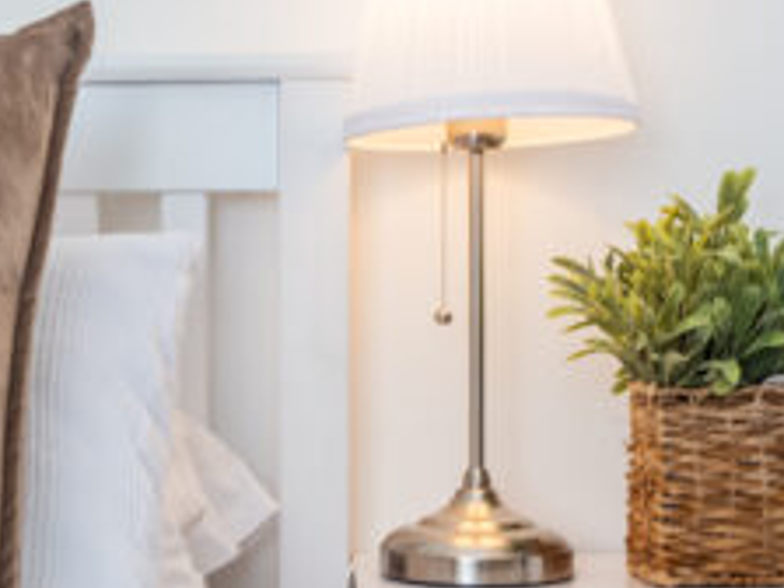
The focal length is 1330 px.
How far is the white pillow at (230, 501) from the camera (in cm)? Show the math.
Opposite edges: (176, 411), (268, 524)
Actual size ≈ 13.6 cm
Size in pixels = √((268 - 176)² + (524 - 411)²) = 146 px
Distance from the camera = focal length · actual size / size in pixels = 1330 · 13.6 / 146 = 123.9 cm
